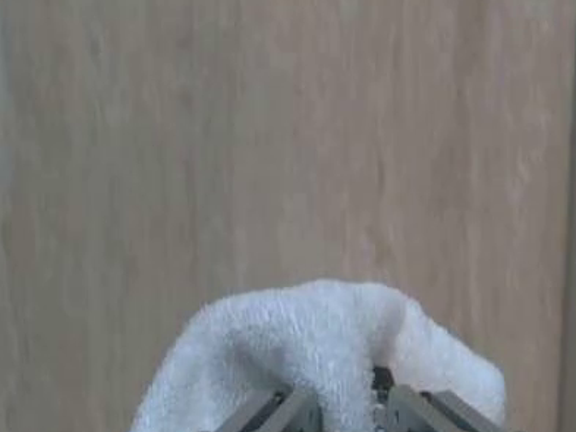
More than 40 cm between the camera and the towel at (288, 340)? No
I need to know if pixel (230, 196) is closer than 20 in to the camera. Yes
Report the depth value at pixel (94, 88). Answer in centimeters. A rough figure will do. Approx. 23 cm
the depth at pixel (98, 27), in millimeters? Approx. 233 mm
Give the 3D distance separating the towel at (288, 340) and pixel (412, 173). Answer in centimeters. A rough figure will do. Approx. 9 cm
